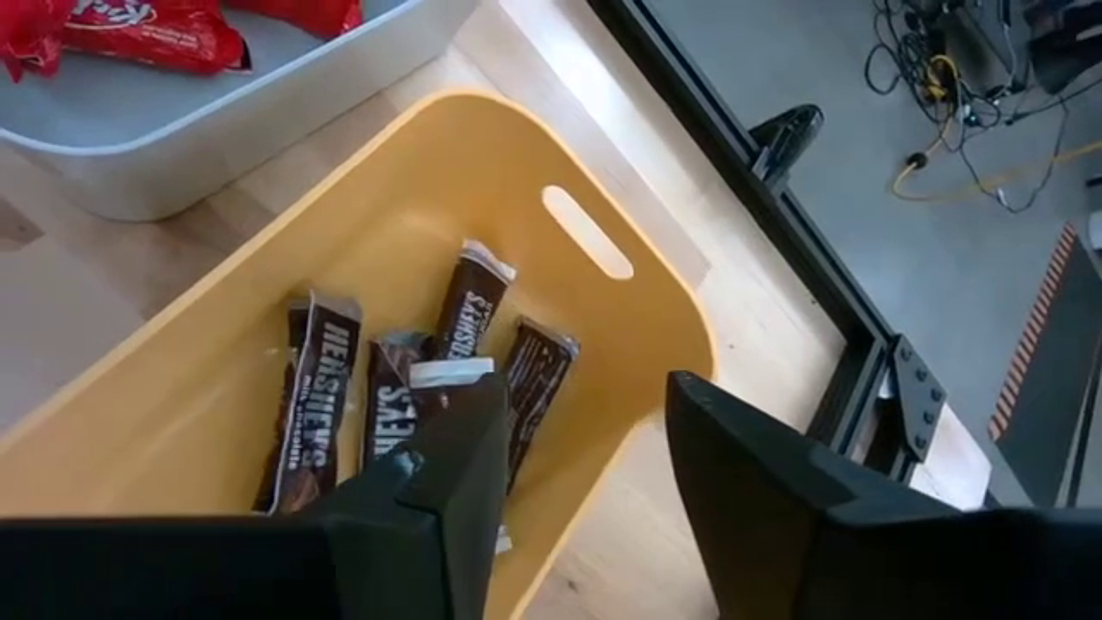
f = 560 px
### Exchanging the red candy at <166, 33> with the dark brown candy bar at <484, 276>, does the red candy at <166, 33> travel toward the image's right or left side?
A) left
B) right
B

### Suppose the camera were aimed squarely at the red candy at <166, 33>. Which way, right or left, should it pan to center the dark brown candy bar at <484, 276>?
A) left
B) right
B

